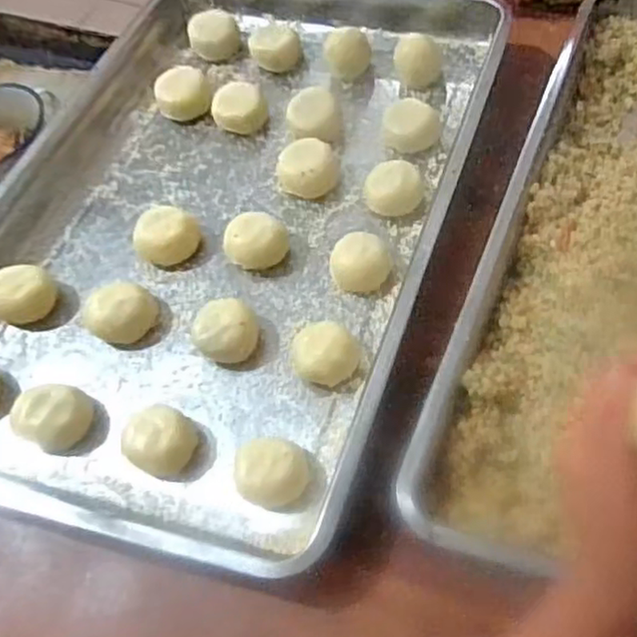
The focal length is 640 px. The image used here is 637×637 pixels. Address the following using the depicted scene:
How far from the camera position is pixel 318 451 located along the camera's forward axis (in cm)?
49.8

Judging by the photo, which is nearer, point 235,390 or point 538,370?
point 538,370

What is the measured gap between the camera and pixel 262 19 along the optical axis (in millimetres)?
814

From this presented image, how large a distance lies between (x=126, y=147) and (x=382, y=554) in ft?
1.652

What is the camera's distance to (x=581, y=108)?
623 mm

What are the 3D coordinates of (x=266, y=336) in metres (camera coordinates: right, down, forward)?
(-0.036, 0.019, 0.568)

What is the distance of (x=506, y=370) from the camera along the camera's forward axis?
0.460 meters

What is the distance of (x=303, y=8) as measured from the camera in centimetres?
82.8

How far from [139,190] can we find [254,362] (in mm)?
245

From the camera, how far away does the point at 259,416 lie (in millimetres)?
532

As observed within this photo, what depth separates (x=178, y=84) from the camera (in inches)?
29.03

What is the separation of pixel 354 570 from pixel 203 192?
0.408 metres

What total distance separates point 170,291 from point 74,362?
97 millimetres

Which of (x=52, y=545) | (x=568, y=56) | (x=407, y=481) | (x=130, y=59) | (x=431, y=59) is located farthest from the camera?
(x=130, y=59)

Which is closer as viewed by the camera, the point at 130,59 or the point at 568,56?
the point at 568,56

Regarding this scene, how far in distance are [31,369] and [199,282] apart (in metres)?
0.154

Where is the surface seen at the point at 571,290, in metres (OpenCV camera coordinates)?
(0.199, -0.022, 0.476)

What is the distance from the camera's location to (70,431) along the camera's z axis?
1.766ft

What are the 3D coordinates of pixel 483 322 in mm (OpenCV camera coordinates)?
(132, 5, 491)

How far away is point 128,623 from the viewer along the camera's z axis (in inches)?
18.41

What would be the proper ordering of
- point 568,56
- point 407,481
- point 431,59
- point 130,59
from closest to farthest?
point 407,481 → point 568,56 → point 431,59 → point 130,59

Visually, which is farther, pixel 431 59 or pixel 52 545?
pixel 431 59

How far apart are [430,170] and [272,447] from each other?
1.024 ft
